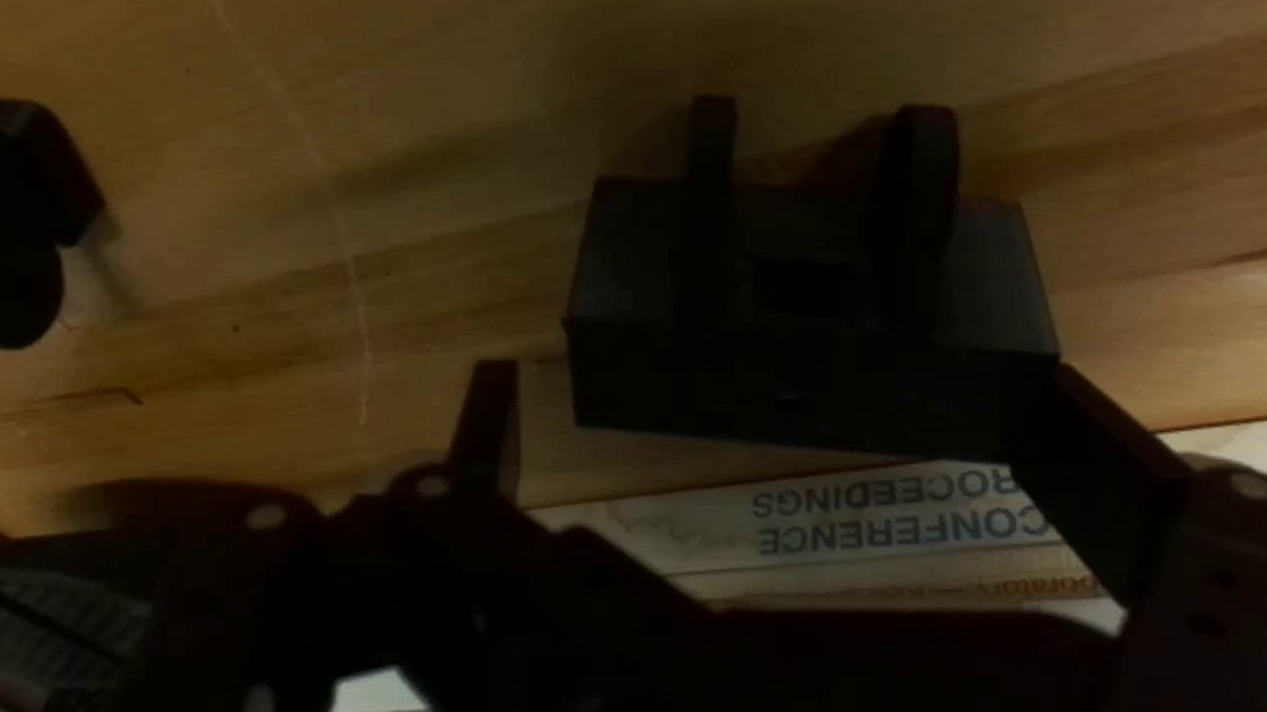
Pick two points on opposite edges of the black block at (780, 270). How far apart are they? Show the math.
Real size ≈ 7.4 cm
Edge pixels: (578, 255), (1044, 291)
Size in pixels = √((1044 − 578)² + (291 − 255)²) = 467 px
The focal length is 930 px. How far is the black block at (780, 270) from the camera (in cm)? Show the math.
Depth = focal length × real size / size in pixels = 930 × 7.4 / 467 = 14.7 cm
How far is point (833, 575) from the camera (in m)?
0.210
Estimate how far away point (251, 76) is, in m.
0.165
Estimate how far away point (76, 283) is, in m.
0.215
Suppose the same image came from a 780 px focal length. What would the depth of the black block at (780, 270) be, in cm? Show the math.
Depth = focal length × real size / size in pixels = 780 × 7.4 / 467 = 12.4 cm
